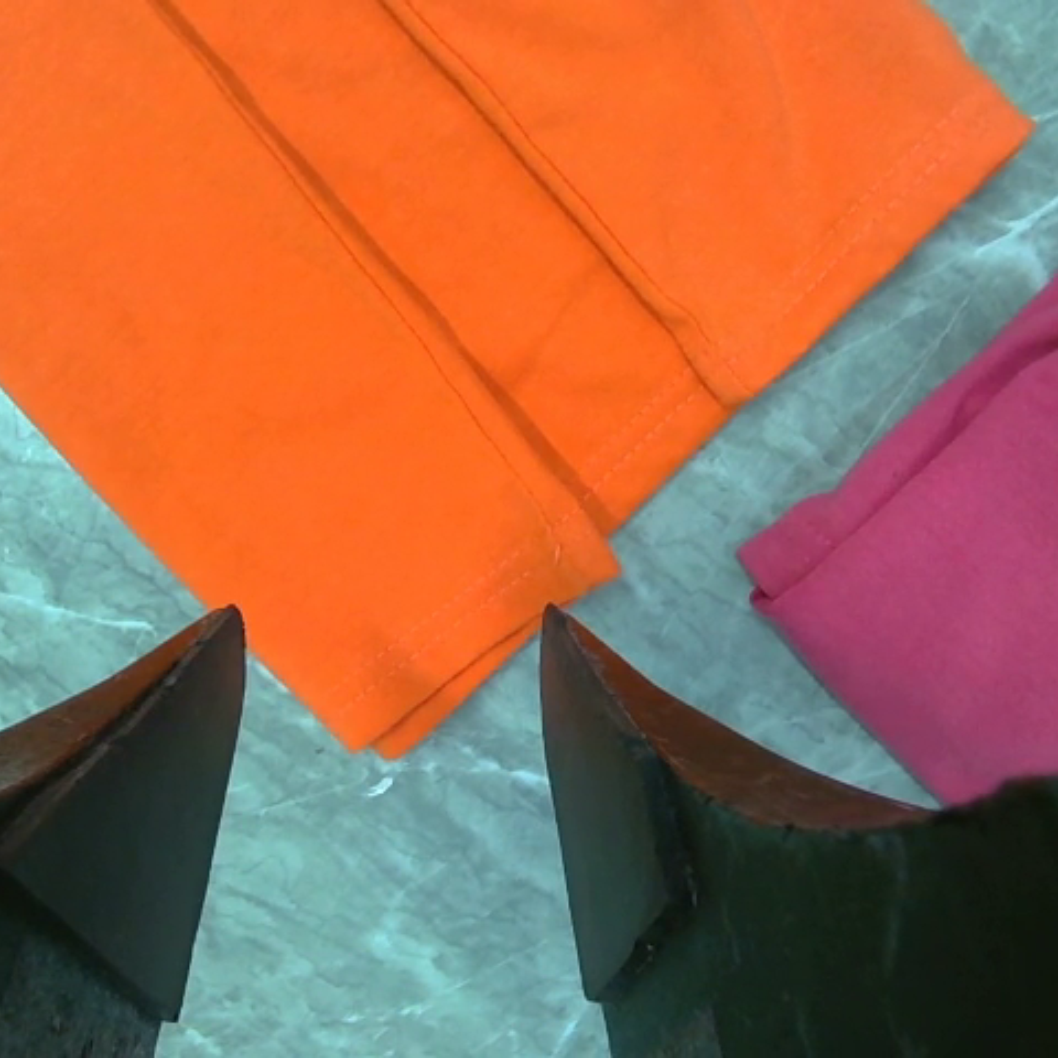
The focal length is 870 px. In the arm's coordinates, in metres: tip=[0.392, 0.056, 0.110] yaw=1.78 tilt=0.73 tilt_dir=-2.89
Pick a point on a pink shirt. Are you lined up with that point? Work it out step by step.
Pink shirt: pixel (937, 585)
Going straight down, the gripper lands at: (413, 542)
Gap right in the picture ~ 0.132 m
Gap up in the picture ~ -0.006 m
Picture right, in the arm's axes = (cos(yaw), sin(yaw)) = (cos(1.78), sin(1.78)) = (-0.208, 0.978)
Picture up, in the arm's axes = (-sin(yaw), cos(yaw)) = (-0.978, -0.208)
Move = gap right * picture right + gap up * picture up = 0.132 * (-0.208, 0.978) + (-0.006) * (-0.978, -0.208) = (-0.022, 0.130) m
New position = tip + move = (0.392, 0.056) + (-0.022, 0.130) = (0.370, 0.186) m
Distance to move = sqrt((-0.022)**2 + 0.130**2) = 0.132 m
Lined up (within 0.02 m)? 0.132 >= 0.02, so no
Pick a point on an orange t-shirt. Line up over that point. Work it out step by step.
Orange t-shirt: pixel (373, 292)
Going straight down, the gripper lands at: (413, 542)
Gap right in the picture ~ -0.010 m
Gap up in the picture ~ 0.067 m
Picture right, in the arm's axes = (cos(yaw), sin(yaw)) = (cos(1.78), sin(1.78)) = (-0.208, 0.978)
Picture up, in the arm's axes = (-sin(yaw), cos(yaw)) = (-0.978, -0.208)
Move = gap right * picture right + gap up * picture up = -0.010 * (-0.208, 0.978) + 0.067 * (-0.978, -0.208) = (-0.063, -0.024) m
New position = tip + move = (0.392, 0.056) + (-0.063, -0.024) = (0.329, 0.032) m
Distance to move = sqrt((-0.063)**2 + (-0.024)**2) = 0.067 m
Lined up before moving (within 0.02 m)? 0.067 >= 0.02, so no
